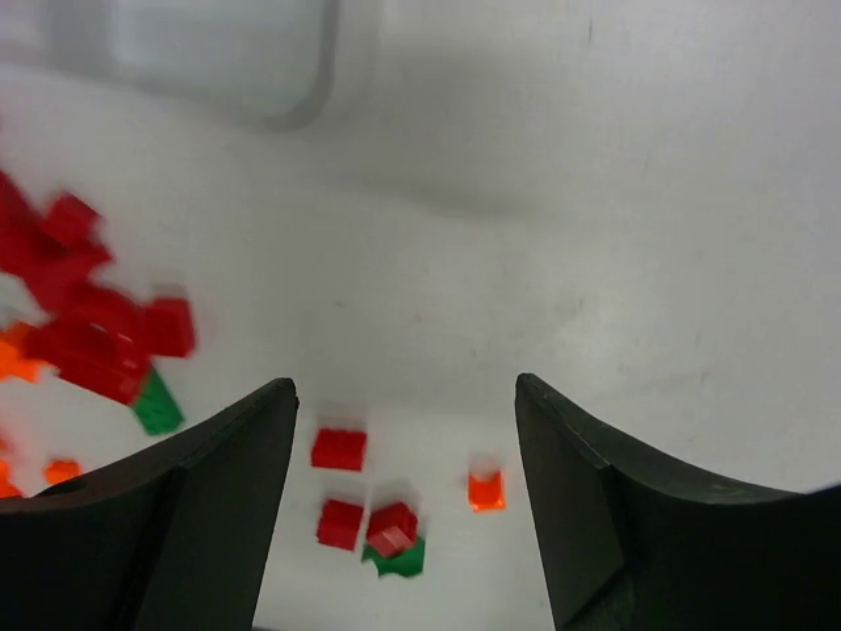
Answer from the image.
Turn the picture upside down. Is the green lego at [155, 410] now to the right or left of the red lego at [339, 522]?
right
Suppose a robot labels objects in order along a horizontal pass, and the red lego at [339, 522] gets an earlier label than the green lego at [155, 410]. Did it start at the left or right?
right
